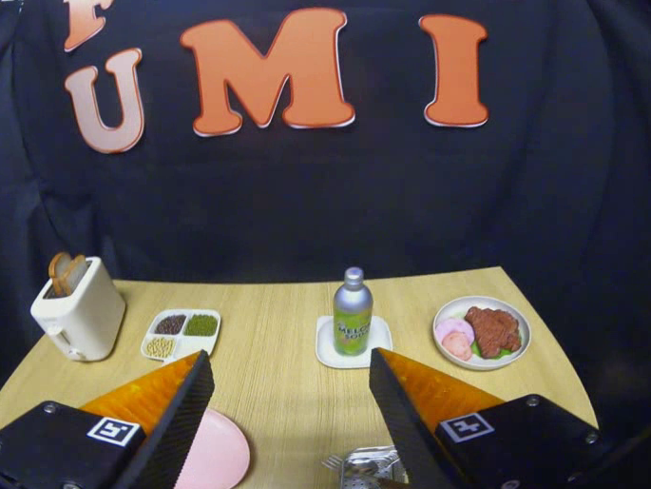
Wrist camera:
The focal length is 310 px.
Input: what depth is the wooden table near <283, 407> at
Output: 40.1 centimetres
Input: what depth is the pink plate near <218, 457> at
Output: 30.7 centimetres
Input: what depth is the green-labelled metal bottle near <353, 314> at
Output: 42.3 centimetres
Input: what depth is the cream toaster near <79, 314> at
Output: 39.5 centimetres
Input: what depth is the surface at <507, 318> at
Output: 48.1 centimetres
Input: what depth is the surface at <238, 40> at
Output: 47.4 centimetres
